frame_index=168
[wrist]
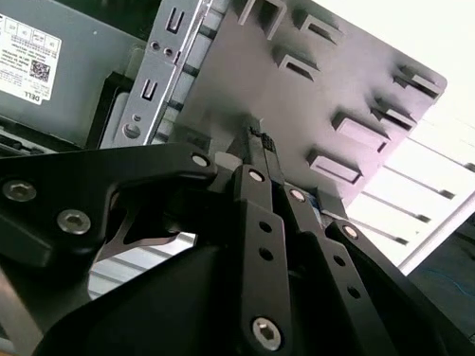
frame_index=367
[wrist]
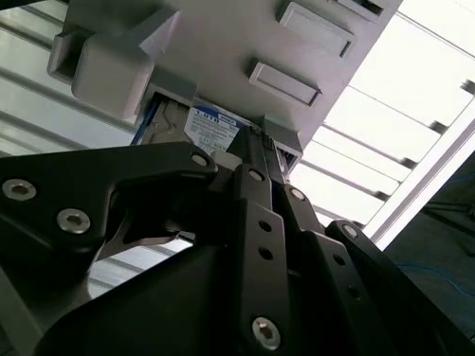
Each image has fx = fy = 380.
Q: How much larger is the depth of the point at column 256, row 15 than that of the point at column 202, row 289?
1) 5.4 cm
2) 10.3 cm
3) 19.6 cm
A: 3
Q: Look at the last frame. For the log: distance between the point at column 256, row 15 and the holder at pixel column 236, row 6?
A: 1.6 cm.
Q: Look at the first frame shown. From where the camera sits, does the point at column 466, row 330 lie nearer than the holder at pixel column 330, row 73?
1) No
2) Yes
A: 1
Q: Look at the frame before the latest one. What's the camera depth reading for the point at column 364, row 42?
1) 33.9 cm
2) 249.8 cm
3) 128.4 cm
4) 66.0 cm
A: 1
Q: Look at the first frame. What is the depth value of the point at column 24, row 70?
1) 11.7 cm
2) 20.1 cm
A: 2
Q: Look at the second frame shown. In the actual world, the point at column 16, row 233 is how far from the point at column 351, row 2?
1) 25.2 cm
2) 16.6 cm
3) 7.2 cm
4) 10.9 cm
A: 1
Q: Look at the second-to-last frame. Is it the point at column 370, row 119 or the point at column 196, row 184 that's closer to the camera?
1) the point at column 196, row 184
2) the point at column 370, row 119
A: 1
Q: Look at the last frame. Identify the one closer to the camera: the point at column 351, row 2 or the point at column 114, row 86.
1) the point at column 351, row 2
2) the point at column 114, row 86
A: 2
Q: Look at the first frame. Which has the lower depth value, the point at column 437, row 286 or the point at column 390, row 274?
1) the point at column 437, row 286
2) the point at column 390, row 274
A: 2
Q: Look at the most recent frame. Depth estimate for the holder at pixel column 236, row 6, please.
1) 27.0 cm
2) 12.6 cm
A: 1
